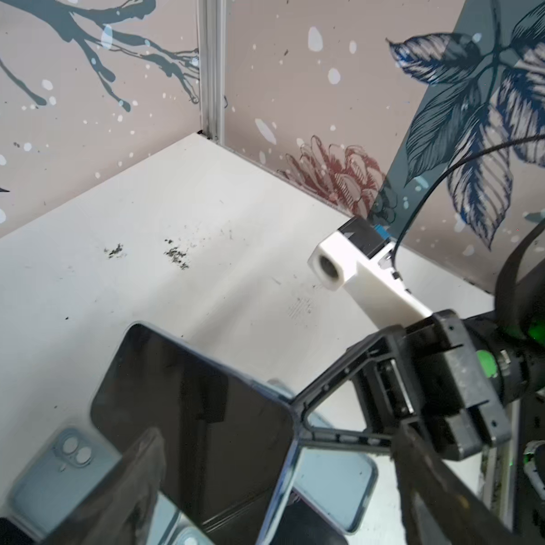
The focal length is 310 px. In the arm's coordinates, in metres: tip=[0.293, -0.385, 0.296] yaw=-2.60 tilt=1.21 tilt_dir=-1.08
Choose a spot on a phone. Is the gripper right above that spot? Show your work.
Phone: at (191, 414)
Where the gripper would land: (250, 494)
Error right in the picture ~ -0.037 m
Error up in the picture ~ 0.039 m
Picture right, in the arm's axes = (cos(yaw), sin(yaw)) = (cos(-2.60), sin(-2.60)) = (-0.857, -0.516)
Picture up, in the arm's axes = (-sin(yaw), cos(yaw)) = (0.516, -0.857)
Move = error right * picture right + error up * picture up = -0.037 * (-0.857, -0.516) + 0.039 * (0.516, -0.857) = (0.052, -0.014) m
Target = tip + move = (0.293, -0.385) + (0.052, -0.014) = (0.345, -0.399) m
Distance to move = sqrt(0.052**2 + (-0.014)**2) = 0.054 m
Lined up (within 0.02 m)? 0.054 >= 0.02, so no
